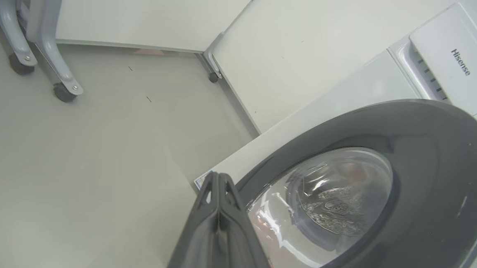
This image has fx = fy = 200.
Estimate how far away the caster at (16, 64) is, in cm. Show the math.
Real span ≈ 6.8 cm
Edge pixels: (8, 58), (29, 73)
Apparent span = √((29 − 8)² + (73 − 58)²) = 26 px
Depth = focal length × real span / apparent span = 200 × 6.8 / 26 = 52.3 cm
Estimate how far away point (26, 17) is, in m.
0.554
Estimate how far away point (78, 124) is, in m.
0.604
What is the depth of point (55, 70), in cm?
58.4
